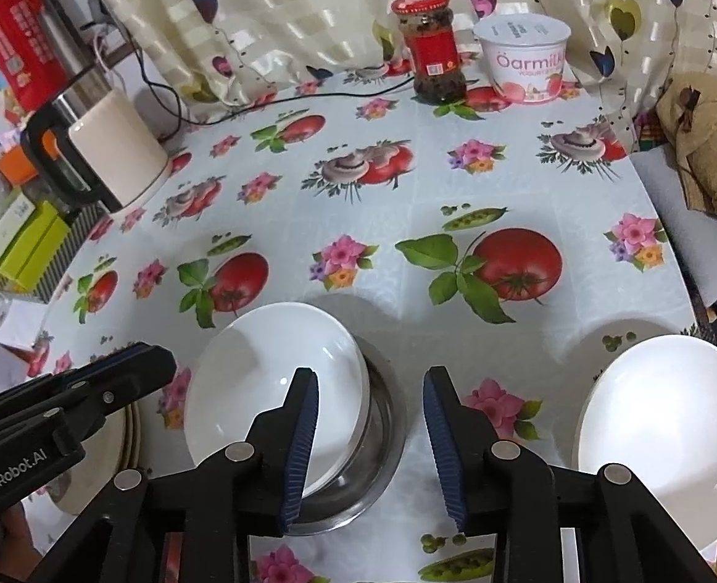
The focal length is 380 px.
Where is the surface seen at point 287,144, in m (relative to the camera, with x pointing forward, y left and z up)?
(0.468, 0.095, 0.193)

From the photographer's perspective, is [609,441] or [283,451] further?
[609,441]

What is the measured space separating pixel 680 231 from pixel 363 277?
1.541 feet

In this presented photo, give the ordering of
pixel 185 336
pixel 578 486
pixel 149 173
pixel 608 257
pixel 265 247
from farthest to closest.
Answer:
pixel 149 173, pixel 265 247, pixel 185 336, pixel 608 257, pixel 578 486

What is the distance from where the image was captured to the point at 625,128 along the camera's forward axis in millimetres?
452

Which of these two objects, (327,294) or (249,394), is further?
(327,294)

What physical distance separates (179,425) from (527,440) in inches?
10.26

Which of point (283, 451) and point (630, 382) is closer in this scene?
point (283, 451)

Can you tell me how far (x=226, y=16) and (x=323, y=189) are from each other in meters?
0.331

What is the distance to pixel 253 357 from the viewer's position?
0.719 feet

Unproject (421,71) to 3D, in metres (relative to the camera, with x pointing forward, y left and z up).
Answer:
(0.382, -0.072, 0.254)

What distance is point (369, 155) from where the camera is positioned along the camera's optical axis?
0.393 m

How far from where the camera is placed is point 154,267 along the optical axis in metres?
0.408

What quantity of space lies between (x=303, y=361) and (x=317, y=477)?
7.5 cm

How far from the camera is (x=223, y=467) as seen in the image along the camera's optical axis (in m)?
0.073

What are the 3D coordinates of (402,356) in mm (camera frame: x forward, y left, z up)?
(253, -30, -44)

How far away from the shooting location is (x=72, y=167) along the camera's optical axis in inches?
16.97

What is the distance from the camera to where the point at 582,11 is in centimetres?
30.3

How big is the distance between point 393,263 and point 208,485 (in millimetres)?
249

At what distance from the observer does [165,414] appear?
287mm

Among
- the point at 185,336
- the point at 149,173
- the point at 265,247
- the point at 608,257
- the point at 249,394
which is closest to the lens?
the point at 249,394

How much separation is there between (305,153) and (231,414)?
1.093 ft

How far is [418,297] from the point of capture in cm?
27.5
